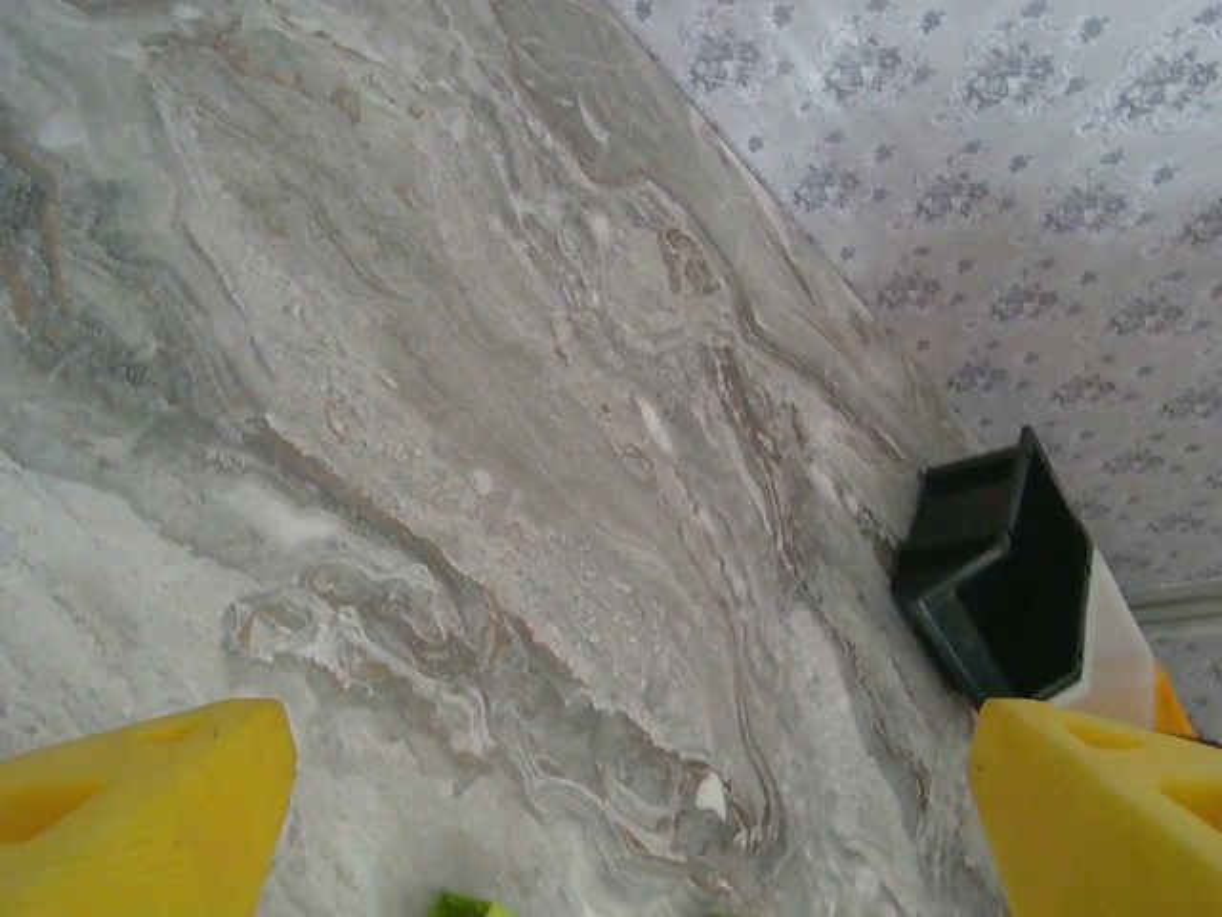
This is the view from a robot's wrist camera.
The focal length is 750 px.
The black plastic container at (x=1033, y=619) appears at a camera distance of 21.5 inches.
